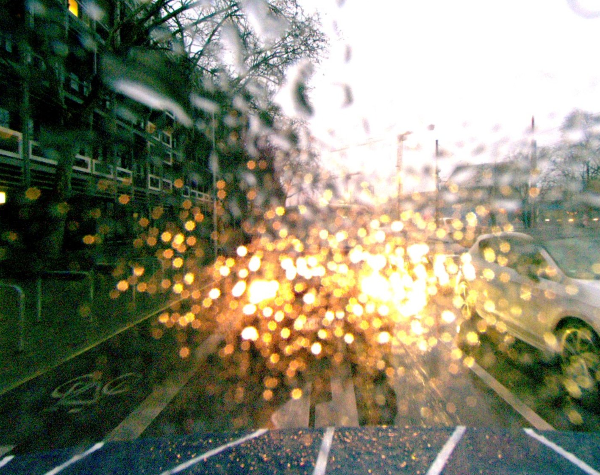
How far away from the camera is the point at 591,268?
4.51m

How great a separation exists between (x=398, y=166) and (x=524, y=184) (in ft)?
113

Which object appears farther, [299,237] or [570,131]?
[570,131]

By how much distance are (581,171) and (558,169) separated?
14.0 feet

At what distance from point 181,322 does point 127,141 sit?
22686mm

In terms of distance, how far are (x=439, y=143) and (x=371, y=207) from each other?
112 ft

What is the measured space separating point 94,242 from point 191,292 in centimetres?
1712

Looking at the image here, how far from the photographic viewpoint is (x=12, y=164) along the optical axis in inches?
668

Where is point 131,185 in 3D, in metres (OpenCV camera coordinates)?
(-11.33, -3.55, 27.56)

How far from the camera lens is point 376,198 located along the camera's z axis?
2661 inches

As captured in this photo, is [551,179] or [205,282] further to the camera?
[551,179]

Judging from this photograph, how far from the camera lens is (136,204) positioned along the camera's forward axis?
3072cm

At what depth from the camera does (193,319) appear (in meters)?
7.61

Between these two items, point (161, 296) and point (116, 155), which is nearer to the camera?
point (161, 296)

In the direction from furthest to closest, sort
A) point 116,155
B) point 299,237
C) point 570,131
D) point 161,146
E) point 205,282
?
point 570,131 > point 161,146 > point 116,155 > point 205,282 > point 299,237

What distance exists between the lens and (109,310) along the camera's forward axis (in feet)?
27.8

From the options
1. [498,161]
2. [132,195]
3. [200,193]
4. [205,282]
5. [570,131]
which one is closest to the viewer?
[205,282]

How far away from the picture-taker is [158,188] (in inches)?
1247

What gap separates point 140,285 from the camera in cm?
1186

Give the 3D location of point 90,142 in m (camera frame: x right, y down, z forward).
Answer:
(-11.53, -5.31, 22.55)

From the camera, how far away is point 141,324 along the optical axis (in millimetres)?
7258

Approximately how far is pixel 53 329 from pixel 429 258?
8253 millimetres

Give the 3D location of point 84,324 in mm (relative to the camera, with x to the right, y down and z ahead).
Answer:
(-3432, 1396, 6593)
